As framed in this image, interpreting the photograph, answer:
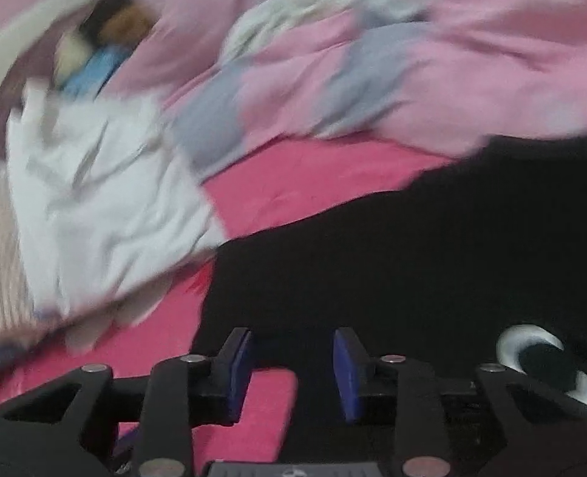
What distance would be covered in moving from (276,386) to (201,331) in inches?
4.57

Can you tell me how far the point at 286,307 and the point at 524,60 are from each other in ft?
1.14

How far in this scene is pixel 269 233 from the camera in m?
0.48

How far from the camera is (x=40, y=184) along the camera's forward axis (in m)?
0.46

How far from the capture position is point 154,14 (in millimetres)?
797

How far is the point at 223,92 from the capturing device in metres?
0.62

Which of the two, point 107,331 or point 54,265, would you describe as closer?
point 54,265

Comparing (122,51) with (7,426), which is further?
(122,51)

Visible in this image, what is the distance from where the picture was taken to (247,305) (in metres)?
0.42

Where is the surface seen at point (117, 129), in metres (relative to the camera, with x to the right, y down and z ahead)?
(-0.226, -0.139, 0.543)

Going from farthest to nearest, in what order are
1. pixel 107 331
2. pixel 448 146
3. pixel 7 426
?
pixel 107 331
pixel 448 146
pixel 7 426

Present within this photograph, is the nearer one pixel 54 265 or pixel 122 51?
pixel 54 265

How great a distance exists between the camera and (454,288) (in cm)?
32.3

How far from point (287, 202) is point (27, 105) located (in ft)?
1.15

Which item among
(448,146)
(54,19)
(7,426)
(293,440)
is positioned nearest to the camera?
(7,426)

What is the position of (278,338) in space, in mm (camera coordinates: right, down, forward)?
(-13, 84, 380)

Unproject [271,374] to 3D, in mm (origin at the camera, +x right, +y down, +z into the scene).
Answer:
(-18, 111, 358)

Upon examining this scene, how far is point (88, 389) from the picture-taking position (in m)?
0.08

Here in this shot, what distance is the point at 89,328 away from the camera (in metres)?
0.52

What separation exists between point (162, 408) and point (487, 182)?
0.36 metres

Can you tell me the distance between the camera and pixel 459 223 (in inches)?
14.10

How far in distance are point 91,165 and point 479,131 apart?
0.43 meters

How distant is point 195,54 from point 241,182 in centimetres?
33.6
